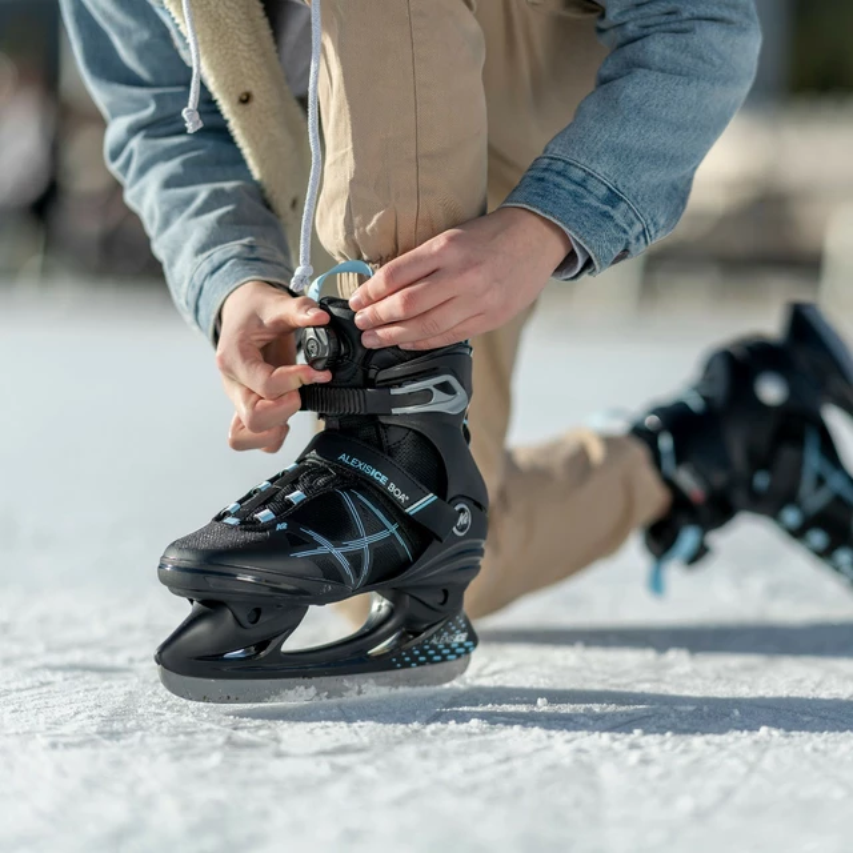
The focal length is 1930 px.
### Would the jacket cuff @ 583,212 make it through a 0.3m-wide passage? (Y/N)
Y

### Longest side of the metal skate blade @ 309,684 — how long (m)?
approximately 0.26m

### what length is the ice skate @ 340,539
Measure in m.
approximately 0.36m

